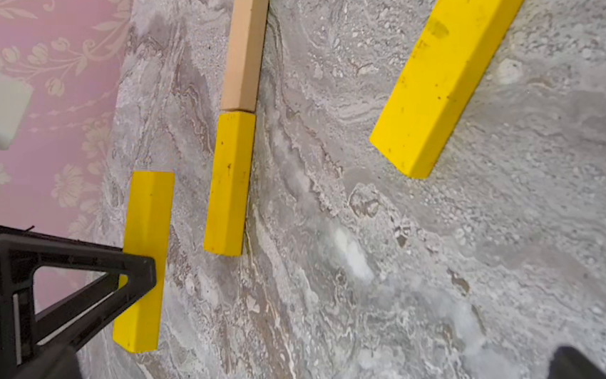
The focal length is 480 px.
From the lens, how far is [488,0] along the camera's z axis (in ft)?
0.593

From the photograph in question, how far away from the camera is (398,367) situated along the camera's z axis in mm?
226

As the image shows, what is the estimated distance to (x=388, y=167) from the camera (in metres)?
0.237

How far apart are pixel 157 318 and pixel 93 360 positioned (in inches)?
12.99

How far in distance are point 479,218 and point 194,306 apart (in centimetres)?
25.0

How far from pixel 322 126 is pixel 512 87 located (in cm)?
11.6

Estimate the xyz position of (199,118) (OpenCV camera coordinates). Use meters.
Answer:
(-0.088, -0.059, 0.410)

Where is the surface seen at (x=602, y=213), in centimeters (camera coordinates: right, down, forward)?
(9.9, 0.6, 16.1)

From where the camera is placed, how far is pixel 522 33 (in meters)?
0.185

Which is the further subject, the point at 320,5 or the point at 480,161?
the point at 320,5

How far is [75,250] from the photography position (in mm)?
240

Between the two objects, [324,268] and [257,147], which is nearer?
[324,268]

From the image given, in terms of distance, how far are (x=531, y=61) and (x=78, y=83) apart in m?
0.609

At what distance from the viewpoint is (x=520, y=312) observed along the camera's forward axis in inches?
7.22

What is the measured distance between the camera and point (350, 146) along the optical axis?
260mm

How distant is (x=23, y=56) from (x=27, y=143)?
103 mm

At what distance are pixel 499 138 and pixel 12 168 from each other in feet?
1.996

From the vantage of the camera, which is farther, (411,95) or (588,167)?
(411,95)

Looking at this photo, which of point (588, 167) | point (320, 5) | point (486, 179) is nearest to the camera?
point (588, 167)

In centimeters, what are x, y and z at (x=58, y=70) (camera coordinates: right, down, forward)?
(-32.3, -14.9, 62.2)

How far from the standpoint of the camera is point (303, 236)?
0.939ft

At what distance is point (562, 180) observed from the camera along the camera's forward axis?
17.2 cm

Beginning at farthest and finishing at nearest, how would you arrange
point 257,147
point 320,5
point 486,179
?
1. point 257,147
2. point 320,5
3. point 486,179
